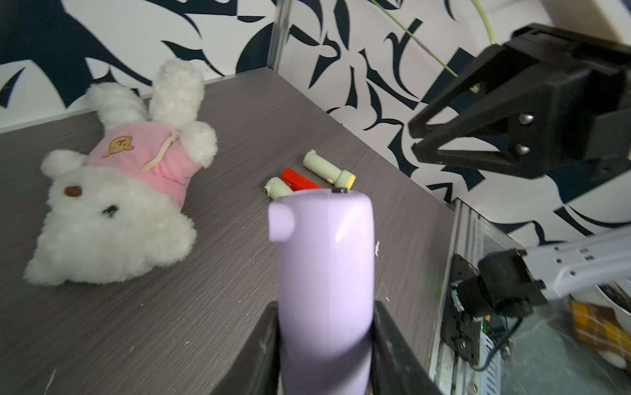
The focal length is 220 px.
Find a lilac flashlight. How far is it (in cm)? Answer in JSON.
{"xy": [320, 221], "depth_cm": 6.6}
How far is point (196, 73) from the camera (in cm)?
36.0
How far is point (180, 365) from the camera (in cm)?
25.1
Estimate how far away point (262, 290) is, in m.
0.327
